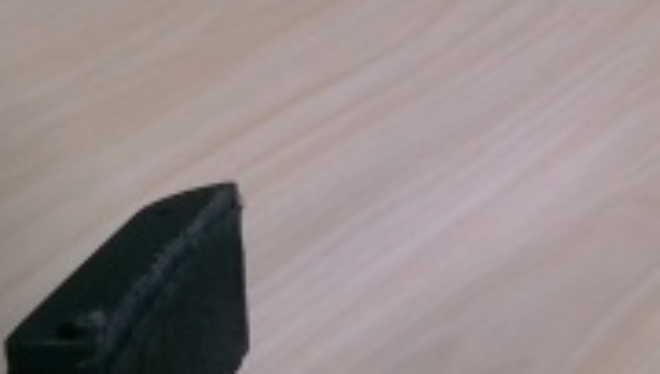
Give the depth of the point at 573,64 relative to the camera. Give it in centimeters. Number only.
33.2
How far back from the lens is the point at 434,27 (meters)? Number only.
0.346
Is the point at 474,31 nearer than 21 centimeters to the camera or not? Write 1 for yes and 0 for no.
0
